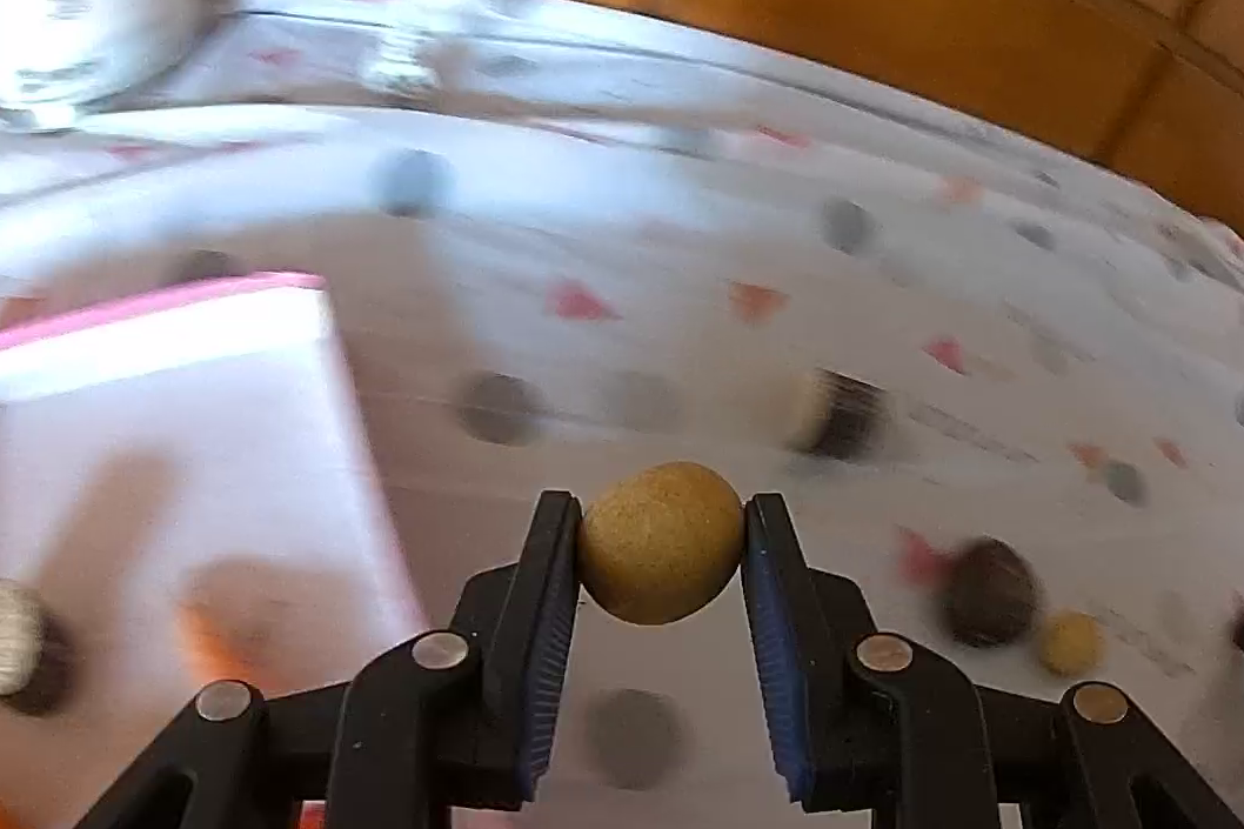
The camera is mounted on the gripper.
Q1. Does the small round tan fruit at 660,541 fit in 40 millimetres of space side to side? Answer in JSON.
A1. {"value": true}

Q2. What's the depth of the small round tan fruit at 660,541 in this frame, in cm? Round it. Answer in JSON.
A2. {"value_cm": 10}

